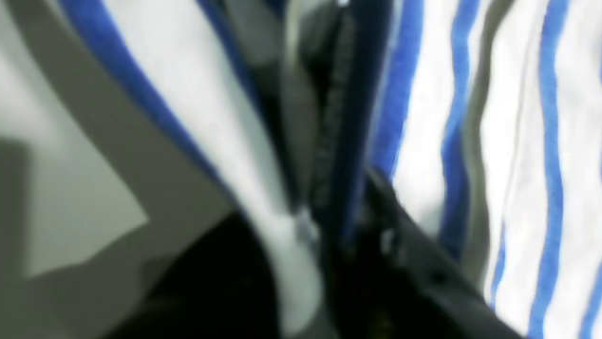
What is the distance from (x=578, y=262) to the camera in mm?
181

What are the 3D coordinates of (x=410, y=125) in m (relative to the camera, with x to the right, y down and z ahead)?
(0.028, -0.011, 0.133)

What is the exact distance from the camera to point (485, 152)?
0.144m

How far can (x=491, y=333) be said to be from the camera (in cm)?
6.8

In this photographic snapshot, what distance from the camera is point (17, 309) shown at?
0.319ft

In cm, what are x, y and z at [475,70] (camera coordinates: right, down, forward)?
(4.7, -2.6, 13.8)

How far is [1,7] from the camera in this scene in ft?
0.276

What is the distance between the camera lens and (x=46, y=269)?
9.6 cm

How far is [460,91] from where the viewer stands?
137 mm

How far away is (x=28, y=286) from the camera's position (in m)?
0.097

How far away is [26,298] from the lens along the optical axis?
0.319ft

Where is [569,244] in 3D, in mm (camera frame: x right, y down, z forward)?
(95, 27, 177)
